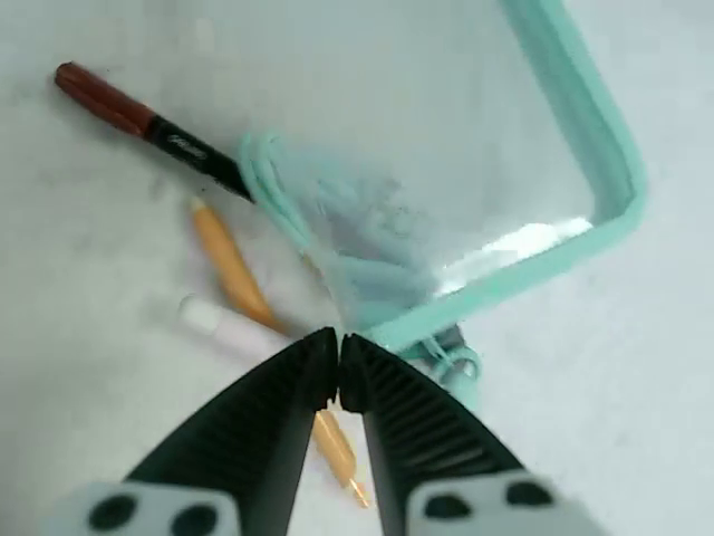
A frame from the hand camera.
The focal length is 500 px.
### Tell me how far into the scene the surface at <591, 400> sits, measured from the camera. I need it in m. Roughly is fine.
0.23 meters.

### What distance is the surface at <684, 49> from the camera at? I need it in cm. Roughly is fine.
The surface at <684, 49> sits about 24 centimeters away.

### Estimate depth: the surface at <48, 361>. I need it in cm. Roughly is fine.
I'd say 18 centimeters.

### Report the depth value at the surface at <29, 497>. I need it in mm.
182 millimeters.

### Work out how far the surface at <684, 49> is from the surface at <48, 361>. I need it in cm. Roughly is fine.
I'd say 31 centimeters.

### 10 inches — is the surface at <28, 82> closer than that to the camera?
yes

